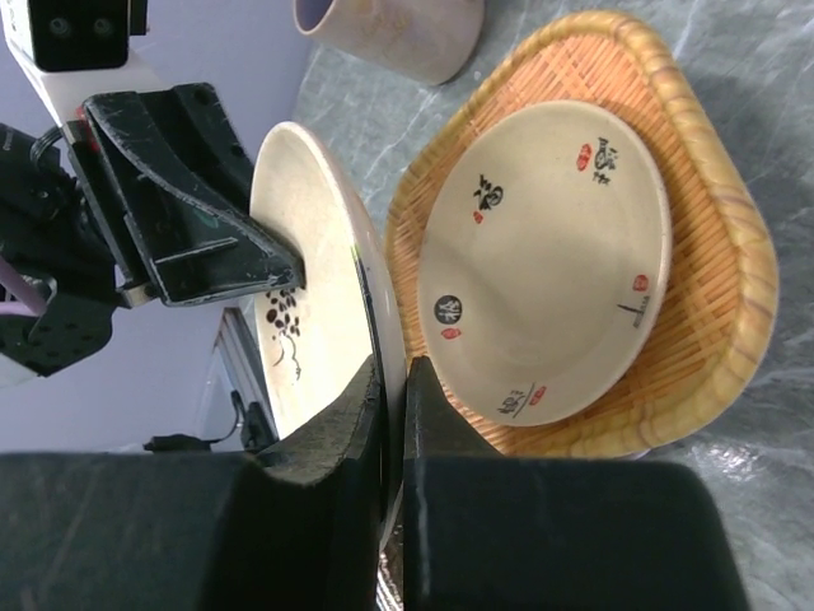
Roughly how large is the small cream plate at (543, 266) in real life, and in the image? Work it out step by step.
Actual size ≈ 14.5 cm
Edges: (492, 419), (596, 108)
Apparent size = √((596 - 492)² + (419 - 108)²) = 328 px
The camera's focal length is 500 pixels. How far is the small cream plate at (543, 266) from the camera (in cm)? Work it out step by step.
Distance = focal length · actual size / apparent size = 500 · 14.5 / 328 = 22.1 cm
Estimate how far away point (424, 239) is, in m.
0.297
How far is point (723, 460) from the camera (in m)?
0.227
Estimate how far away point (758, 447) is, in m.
0.216
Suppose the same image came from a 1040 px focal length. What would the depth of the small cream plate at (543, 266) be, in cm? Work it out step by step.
Distance = focal length · actual size / apparent size = 1040 · 14.5 / 328 = 46.0 cm
